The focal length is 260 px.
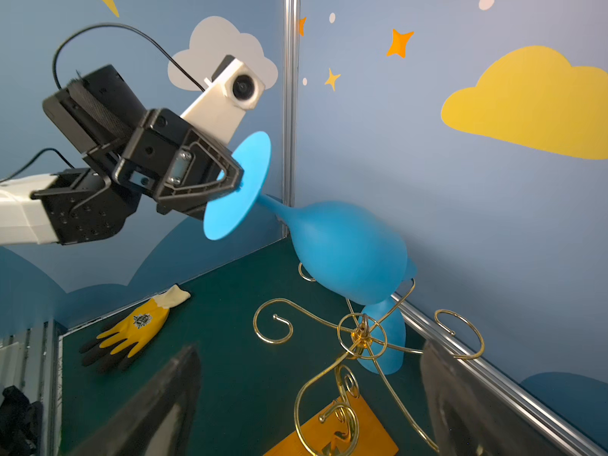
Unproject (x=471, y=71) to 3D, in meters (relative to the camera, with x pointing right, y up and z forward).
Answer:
(0.297, 0.259, 0.439)

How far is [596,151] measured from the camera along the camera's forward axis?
1.158 feet

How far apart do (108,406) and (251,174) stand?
0.61 meters

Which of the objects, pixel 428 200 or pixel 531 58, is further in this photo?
pixel 428 200

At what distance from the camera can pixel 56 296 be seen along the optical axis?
2.234 ft

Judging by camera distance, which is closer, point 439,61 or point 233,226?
point 233,226

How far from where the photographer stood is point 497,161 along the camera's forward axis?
0.45 meters

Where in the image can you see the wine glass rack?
(362, 335)

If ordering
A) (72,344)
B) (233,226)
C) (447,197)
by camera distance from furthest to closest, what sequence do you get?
(72,344) → (447,197) → (233,226)

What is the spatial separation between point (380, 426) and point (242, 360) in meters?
0.32

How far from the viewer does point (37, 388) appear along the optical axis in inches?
21.85

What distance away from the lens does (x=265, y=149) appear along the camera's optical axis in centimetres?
20.0

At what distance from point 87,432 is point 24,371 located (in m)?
0.24

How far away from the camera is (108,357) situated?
0.58 metres

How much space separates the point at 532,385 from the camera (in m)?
0.52

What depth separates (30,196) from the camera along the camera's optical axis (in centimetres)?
24.5

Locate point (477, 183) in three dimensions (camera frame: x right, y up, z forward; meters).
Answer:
(0.332, 0.080, 0.485)

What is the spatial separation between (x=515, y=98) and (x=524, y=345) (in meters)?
0.43
